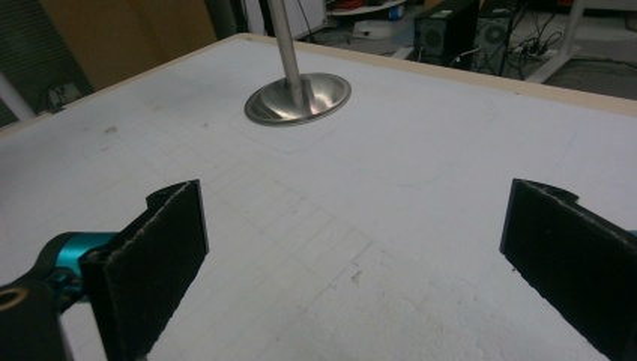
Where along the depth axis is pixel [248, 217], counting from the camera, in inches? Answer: 11.1
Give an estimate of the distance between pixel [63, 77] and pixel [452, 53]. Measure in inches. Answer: 95.8
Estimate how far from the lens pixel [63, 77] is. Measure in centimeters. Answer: 216.5
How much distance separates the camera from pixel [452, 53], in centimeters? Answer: 162.5
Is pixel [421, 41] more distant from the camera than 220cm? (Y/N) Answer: N
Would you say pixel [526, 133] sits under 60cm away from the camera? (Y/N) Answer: Y
